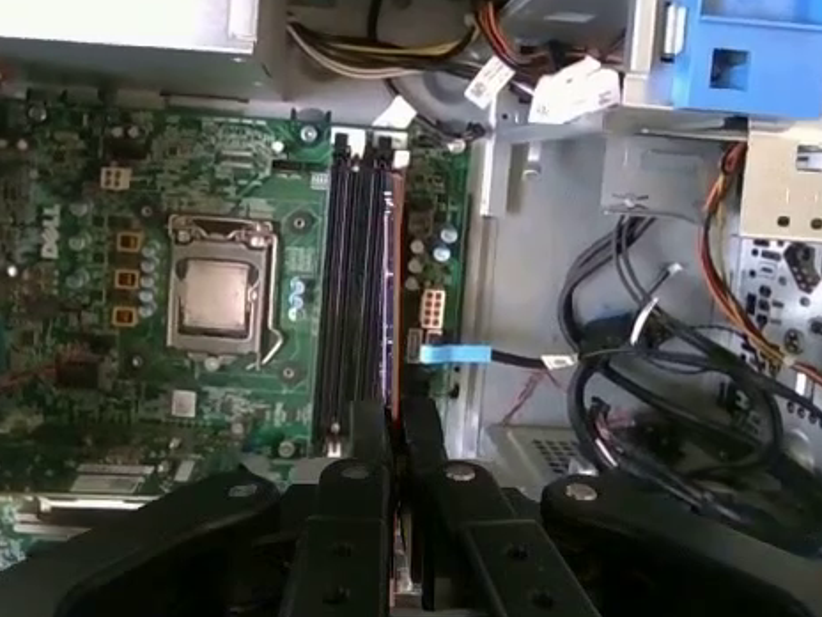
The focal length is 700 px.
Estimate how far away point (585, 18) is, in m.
0.283
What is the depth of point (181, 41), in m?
0.197
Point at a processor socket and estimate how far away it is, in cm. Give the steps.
Position in the image: (224, 256)
Endpoints: (223, 354), (225, 218)
Apparent span = sqrt((225 - 223)**2 + (354 - 218)**2) = 136 px
True span ~ 6.7 cm
Depth = focal length * true span / apparent span = 700 * 6.7 / 136 = 34.5 cm
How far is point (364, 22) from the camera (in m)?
0.347
